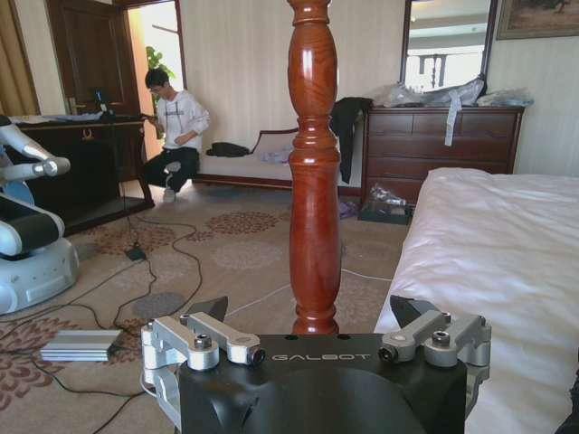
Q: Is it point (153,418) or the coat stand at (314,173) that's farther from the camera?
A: It's point (153,418).
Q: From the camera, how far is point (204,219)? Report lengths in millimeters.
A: The depth is 3014 millimeters.
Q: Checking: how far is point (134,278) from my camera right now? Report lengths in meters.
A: 1.984 meters from the camera.
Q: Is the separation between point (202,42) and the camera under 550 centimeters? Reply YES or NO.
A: YES.
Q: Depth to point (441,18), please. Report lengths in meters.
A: It's about 2.976 meters away.
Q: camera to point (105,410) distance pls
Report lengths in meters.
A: Somewhere near 1.119 meters.
